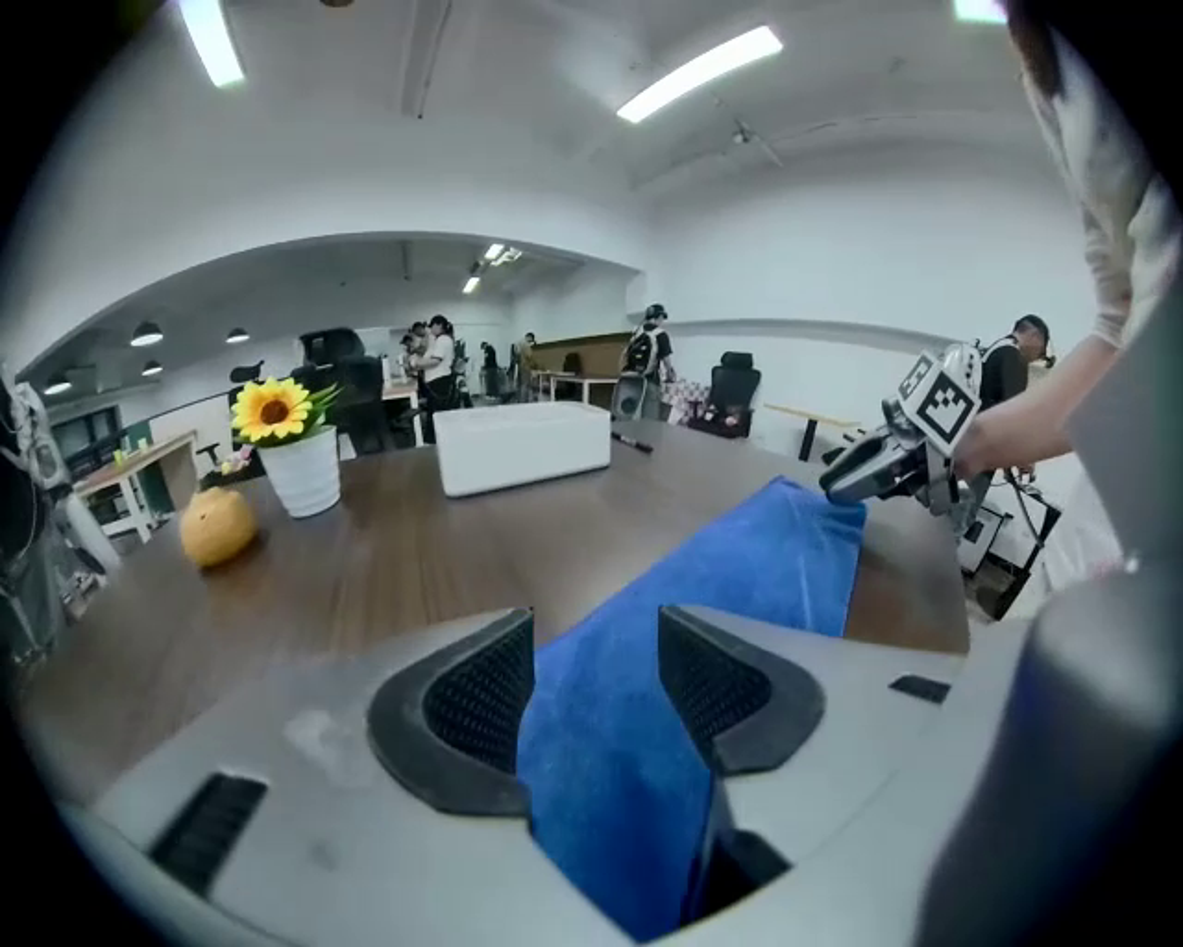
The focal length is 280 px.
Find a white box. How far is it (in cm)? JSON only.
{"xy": [490, 448], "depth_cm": 34.2}
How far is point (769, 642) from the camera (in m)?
0.055
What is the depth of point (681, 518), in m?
0.306
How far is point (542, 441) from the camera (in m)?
0.378
